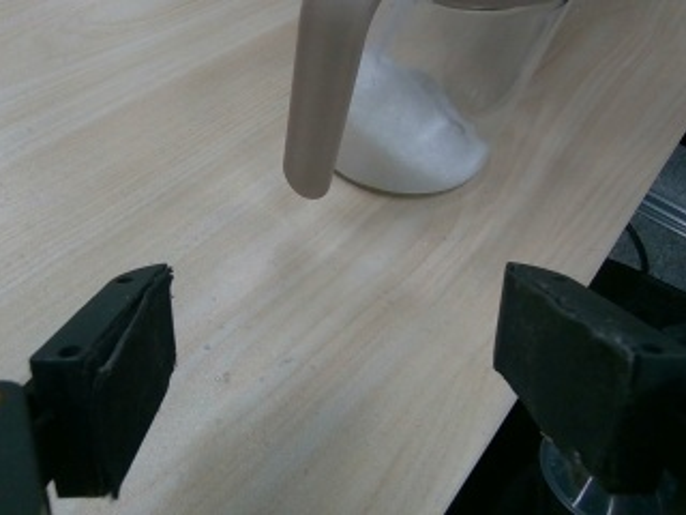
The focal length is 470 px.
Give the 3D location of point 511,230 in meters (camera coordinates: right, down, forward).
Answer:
(0.063, -0.010, 0.183)

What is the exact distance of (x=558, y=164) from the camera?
21.0 cm

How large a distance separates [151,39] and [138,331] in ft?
0.659

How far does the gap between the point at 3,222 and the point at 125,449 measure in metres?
0.123

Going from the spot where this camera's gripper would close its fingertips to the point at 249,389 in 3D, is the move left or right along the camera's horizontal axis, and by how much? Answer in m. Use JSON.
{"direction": "left", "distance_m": 0.026}

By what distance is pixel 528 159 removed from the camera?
0.686 ft

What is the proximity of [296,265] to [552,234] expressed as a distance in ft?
0.326

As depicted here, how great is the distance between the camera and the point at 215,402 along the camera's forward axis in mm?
127

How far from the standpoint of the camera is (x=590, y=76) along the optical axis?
0.257 meters

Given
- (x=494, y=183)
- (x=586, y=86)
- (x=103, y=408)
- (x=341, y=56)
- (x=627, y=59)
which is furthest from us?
(x=627, y=59)

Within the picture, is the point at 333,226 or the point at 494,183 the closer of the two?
the point at 333,226

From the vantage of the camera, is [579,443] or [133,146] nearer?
[579,443]

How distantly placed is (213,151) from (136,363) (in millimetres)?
128

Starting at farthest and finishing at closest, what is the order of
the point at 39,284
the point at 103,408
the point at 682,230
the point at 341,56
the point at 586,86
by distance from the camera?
the point at 682,230 → the point at 586,86 → the point at 39,284 → the point at 341,56 → the point at 103,408

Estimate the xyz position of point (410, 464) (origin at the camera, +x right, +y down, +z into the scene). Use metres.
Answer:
(0.018, 0.056, 0.127)

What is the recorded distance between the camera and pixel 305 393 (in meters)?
0.133

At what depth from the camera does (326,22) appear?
0.354 feet

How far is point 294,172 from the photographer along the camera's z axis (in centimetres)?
14.2

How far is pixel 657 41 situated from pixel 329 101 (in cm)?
26.6

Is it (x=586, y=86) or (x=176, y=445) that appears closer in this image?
(x=176, y=445)

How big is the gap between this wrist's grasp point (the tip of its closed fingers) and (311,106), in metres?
0.049

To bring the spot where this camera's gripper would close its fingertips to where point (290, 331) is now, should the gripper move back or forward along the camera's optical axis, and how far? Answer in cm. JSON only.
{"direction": "forward", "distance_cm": 3.0}

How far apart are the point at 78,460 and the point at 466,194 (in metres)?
0.164

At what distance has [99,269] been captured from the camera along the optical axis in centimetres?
14.5

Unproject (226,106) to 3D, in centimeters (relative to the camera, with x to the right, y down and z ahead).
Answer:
(-5.2, -6.7, 20.2)

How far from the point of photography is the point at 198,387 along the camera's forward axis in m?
0.129

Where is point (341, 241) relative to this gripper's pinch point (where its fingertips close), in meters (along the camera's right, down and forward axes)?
(0.000, -0.013, 0.054)
